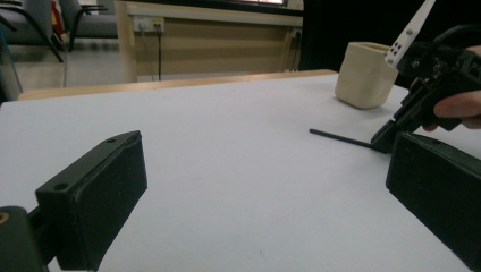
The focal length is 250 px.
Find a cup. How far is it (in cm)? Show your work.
Position in the image: (366, 78)
Edges: (342, 67), (393, 83)
Apparent size = √((393 - 342)² + (83 - 67)²) = 53 px
Real size ≈ 9.4 cm
Depth = focal length × real size / apparent size = 250 × 9.4 / 53 = 44.3 cm
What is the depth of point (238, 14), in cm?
157.8
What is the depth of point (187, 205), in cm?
21.4
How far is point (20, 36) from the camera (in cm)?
247.7
